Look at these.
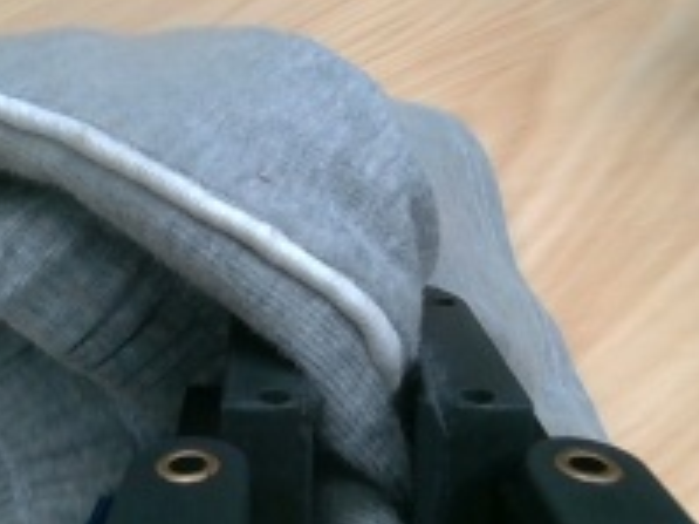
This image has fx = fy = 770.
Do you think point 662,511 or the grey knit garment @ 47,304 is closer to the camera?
Point 662,511.
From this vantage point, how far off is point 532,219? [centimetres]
23.3cm.
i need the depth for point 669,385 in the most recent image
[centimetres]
20.1cm.
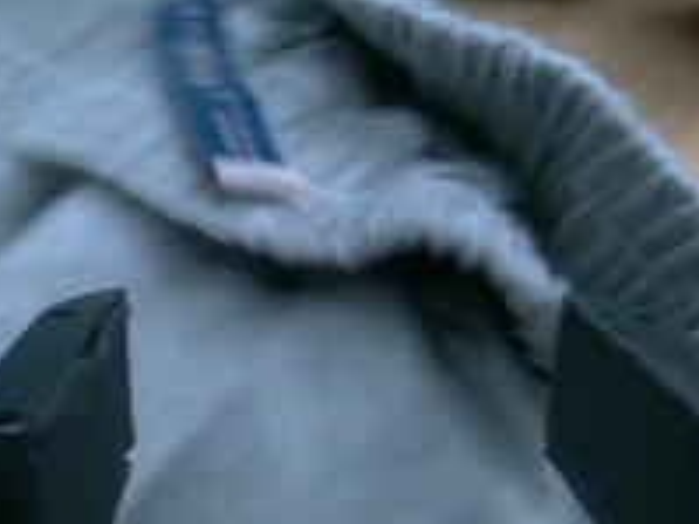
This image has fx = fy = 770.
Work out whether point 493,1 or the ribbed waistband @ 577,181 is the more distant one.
Point 493,1.
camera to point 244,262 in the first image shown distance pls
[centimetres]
8.8cm.
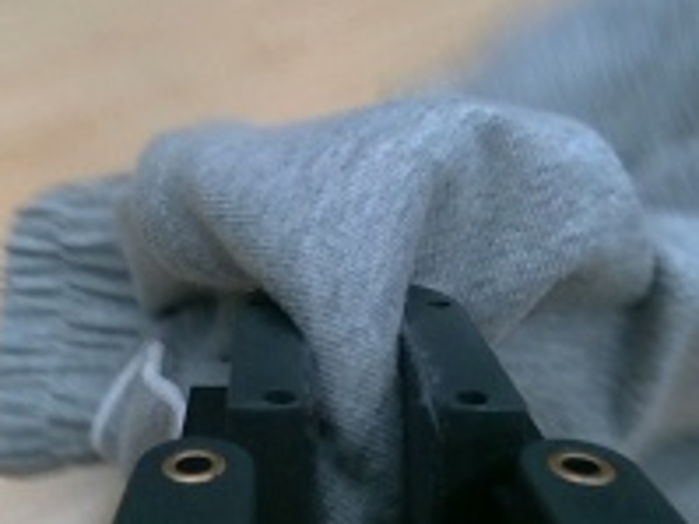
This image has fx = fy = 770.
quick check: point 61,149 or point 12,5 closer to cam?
Point 61,149.
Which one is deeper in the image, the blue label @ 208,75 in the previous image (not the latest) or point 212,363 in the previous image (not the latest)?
The blue label @ 208,75 in the previous image (not the latest).
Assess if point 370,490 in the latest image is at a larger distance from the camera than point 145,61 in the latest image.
No.
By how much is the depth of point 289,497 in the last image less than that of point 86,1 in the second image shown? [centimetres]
11.1cm.
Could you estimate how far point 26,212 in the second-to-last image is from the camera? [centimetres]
15.6cm.
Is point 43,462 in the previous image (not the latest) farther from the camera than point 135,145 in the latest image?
No.
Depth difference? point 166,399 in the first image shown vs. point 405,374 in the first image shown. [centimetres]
2.8cm.
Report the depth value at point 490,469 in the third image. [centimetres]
8.0cm.
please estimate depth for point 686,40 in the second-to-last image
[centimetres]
23.6cm.
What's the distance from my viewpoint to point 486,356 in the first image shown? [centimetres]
9.3cm.
